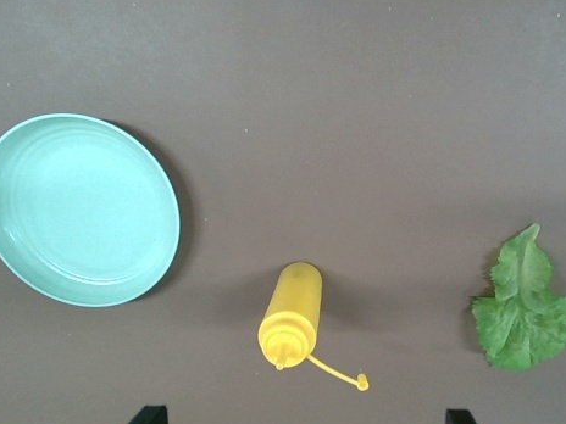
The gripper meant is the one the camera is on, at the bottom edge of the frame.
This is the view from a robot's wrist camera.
With the gripper as reference, the leaf sits to the right.
The forward distance from the fingertips along the approach axis to the yellow squeeze bottle is 20.8 cm.
The move that takes the tool tip to the mint green plate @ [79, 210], in its own frame, is 25.8 cm left, 6.1 cm up and 33.5 cm forward.
From the hand's current position, the yellow squeeze bottle is to the left.
In this image, the depth of the leaf is roughly 52.5 cm.
